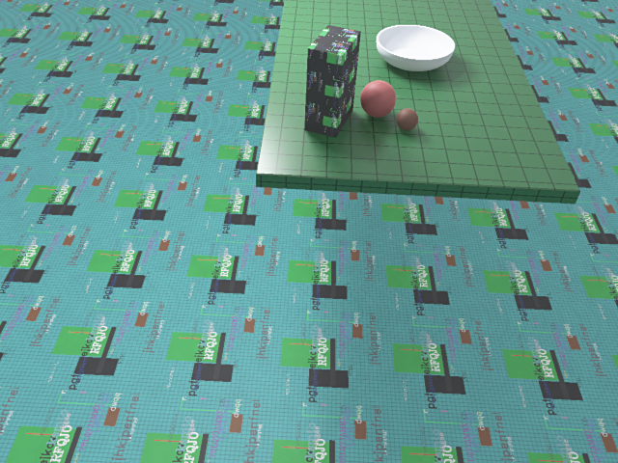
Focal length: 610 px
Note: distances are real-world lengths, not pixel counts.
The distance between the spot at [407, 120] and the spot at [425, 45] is 34 centimetres.
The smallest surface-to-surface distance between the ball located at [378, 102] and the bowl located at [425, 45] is 12 centimetres.
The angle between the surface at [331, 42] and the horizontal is 0 deg.
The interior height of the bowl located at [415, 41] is 4 centimetres.
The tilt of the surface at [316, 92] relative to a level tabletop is 90 deg.
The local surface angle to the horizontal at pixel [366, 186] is 90 deg.
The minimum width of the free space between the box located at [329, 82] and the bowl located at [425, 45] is 17 centimetres.
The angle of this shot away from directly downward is 48 deg.
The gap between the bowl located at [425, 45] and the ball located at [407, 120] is 17 centimetres.
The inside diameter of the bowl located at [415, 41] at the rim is 16 centimetres.
